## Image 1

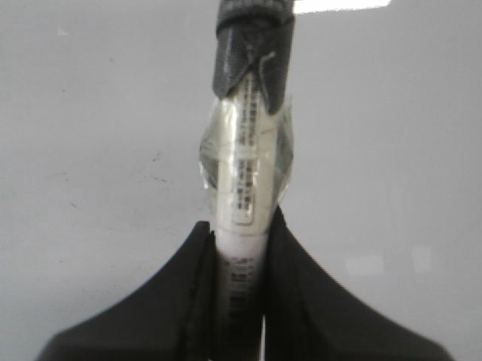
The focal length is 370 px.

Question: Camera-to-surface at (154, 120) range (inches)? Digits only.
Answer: 8.5

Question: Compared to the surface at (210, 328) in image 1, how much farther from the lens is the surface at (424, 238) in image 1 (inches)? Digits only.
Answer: 5.7

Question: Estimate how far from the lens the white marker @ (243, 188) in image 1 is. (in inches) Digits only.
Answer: 3.7

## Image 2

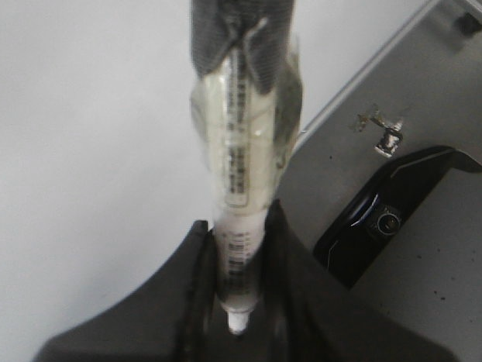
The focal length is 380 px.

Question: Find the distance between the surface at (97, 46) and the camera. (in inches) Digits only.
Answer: 8.9

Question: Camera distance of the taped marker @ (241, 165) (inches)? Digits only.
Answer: 3.4

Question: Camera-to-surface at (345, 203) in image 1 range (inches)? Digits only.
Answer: 9.4

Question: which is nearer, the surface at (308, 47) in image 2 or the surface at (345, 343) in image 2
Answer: surface at (345, 343) in image 2

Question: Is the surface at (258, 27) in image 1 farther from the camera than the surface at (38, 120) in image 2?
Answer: no

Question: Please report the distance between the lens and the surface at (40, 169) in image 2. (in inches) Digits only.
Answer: 9.9

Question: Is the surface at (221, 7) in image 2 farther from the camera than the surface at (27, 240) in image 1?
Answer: no

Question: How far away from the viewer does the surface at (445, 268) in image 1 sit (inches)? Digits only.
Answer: 10.1

